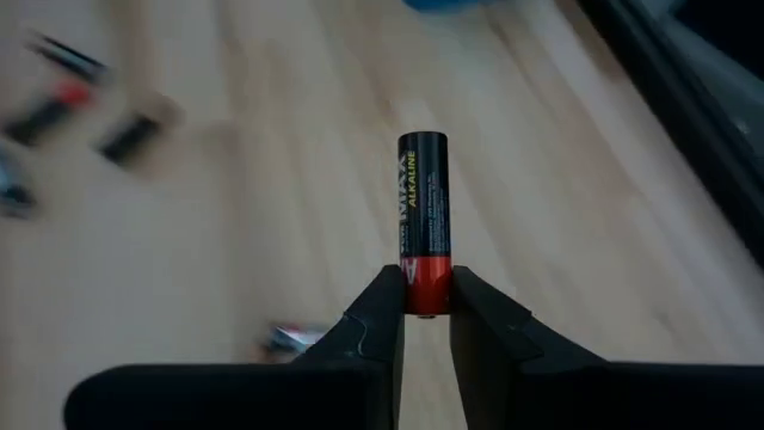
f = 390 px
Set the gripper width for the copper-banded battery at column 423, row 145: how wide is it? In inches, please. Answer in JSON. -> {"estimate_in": 0.5}
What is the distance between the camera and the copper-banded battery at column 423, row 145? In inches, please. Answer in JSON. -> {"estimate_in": 4.1}
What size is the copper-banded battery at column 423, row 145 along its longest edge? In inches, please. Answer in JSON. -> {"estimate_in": 1.9}
